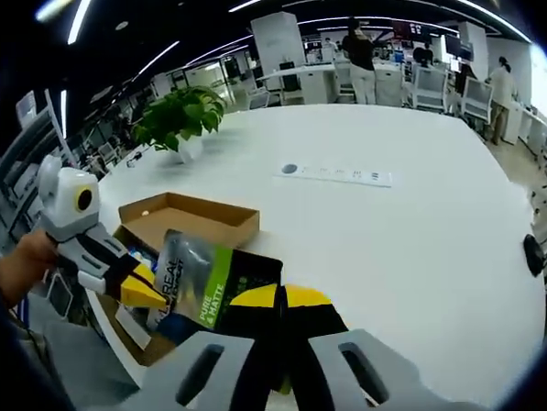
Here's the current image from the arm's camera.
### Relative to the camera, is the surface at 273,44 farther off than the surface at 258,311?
Yes

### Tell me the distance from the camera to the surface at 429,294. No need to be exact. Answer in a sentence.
The surface at 429,294 sits about 7 inches away.

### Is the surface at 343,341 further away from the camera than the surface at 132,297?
No

